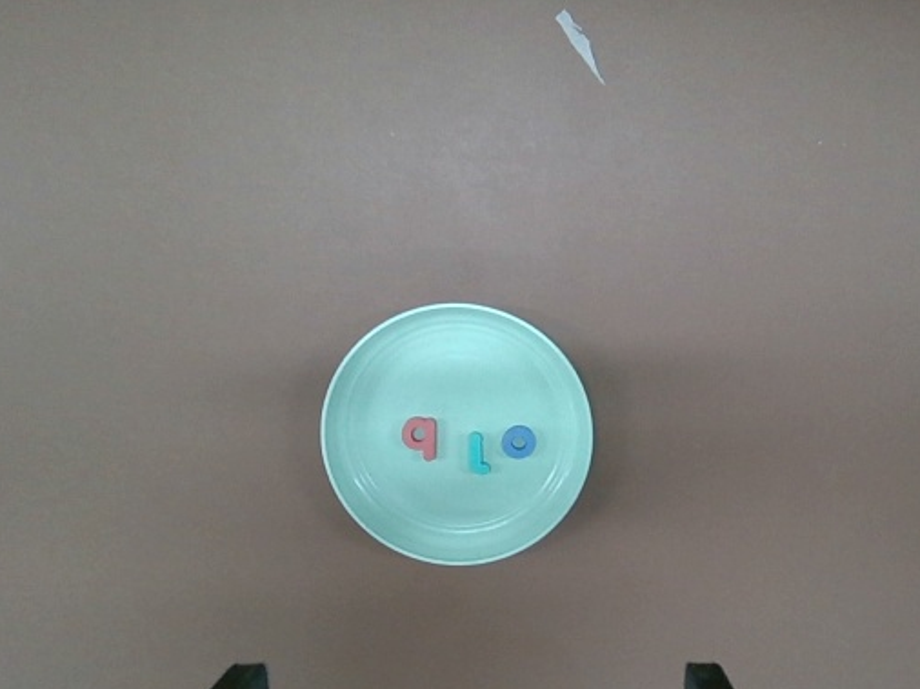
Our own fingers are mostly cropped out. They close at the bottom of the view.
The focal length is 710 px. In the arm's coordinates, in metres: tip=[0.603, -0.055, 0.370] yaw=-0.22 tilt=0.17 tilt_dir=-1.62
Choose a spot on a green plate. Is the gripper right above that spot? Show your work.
Green plate: at (471, 369)
Spot straight below the gripper: (494, 371)
Error right in the image ≈ -0.017 m
Error up in the image ≈ 0.001 m
Image right, in the arm's axes = (cos(yaw), sin(yaw)) = (cos(-0.22), sin(-0.22)) = (0.976, -0.218)
Image up, in the arm's axes = (-sin(yaw), cos(yaw)) = (0.218, 0.976)
Move = error right × image right + error up × image up = -0.017 × (0.976, -0.218) + 0.001 × (0.218, 0.976) = (-0.016, 0.005) m
Target = tip + move = (0.603, -0.055) + (-0.016, 0.005) = (0.587, -0.050) m
Distance to move = √((-0.016)² + 0.005²) = 0.017 m
Lined up (within 0.02 m)? 0.017 < 0.02, so yes
